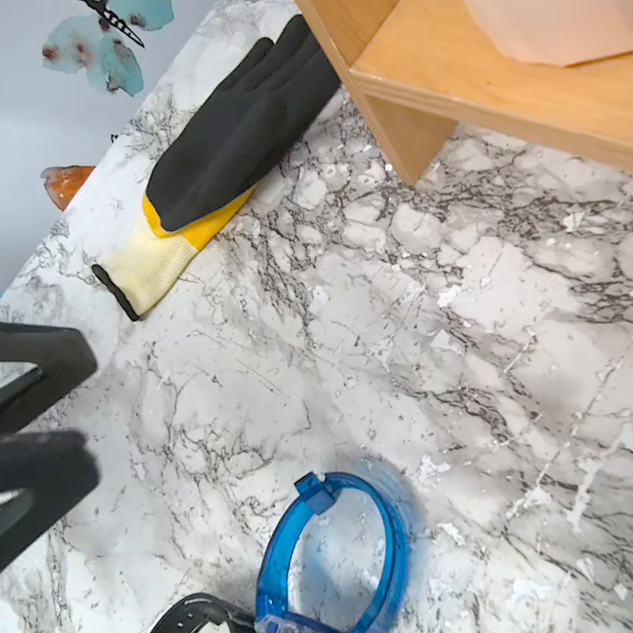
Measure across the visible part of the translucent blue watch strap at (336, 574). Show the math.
Physical span ~ 6.6 cm
Endpoints: (265, 552), (403, 595)
Apparent span = sqrt((403 - 265)**2 + (595 - 552)**2) = 145 px
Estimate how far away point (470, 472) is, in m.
0.24
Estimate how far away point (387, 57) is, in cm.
25.2
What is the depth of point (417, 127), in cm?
30.7
